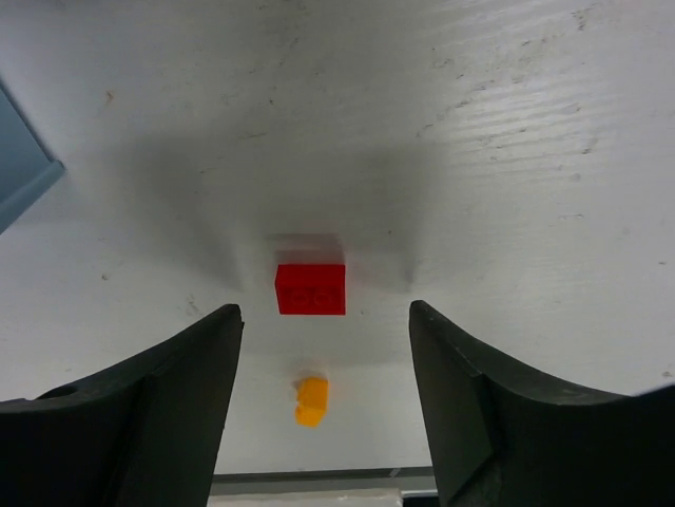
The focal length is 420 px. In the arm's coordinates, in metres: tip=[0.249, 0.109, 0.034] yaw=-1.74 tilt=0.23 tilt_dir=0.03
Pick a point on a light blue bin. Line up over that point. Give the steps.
Light blue bin: at (29, 173)
Spot straight below the gripper: (325, 309)
Offset right in the image ≈ -0.081 m
Offset up in the image ≈ 0.056 m
Image right, in the arm's axes = (cos(yaw), sin(yaw)) = (cos(-1.74), sin(-1.74)) = (-0.168, -0.986)
Image up, in the arm's axes = (-sin(yaw), cos(yaw)) = (0.986, -0.168)
Move = offset right × image right + offset up × image up = -0.081 × (-0.168, -0.986) + 0.056 × (0.986, -0.168) = (0.069, 0.070) m
Goal = tip + move = (0.249, 0.109) + (0.069, 0.070) = (0.318, 0.179) m
Distance to move = √(0.069² + 0.070²) = 0.098 m
Lined up before moving (within 0.02 m)? 0.098 ≥ 0.02, so no
